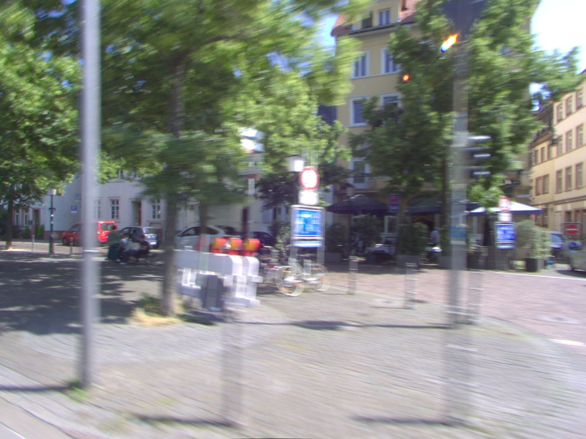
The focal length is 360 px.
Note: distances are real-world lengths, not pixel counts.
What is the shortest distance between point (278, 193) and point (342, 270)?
6.23 m

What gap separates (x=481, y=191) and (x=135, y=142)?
15.2 meters

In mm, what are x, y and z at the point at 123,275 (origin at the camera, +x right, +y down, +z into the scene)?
(-5153, 1624, 10583)

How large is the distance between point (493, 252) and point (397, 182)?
4913 millimetres

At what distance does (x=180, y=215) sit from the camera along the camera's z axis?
5.82 m

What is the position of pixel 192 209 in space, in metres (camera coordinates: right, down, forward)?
(-1.79, -0.17, 6.26)

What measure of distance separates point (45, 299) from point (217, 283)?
3.97 m

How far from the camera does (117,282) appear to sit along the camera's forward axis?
929 centimetres

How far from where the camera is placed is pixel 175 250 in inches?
239

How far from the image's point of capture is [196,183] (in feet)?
19.5

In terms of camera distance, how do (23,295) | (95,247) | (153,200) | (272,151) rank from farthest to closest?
(272,151) > (23,295) > (153,200) > (95,247)

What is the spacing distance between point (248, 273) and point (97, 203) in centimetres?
322

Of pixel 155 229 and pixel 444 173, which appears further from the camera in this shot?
pixel 155 229

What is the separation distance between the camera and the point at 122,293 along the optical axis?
782 cm

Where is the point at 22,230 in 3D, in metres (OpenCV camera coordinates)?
(-26.60, 1.02, 33.72)

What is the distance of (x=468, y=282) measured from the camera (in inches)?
422

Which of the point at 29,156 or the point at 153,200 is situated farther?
the point at 29,156

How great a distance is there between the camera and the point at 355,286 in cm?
1019

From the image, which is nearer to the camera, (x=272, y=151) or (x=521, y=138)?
(x=272, y=151)

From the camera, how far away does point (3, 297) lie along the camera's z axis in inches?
279

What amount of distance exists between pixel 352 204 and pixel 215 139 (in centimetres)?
1175

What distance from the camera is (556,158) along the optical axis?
36.9 m

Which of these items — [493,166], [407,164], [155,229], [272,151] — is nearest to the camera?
[272,151]
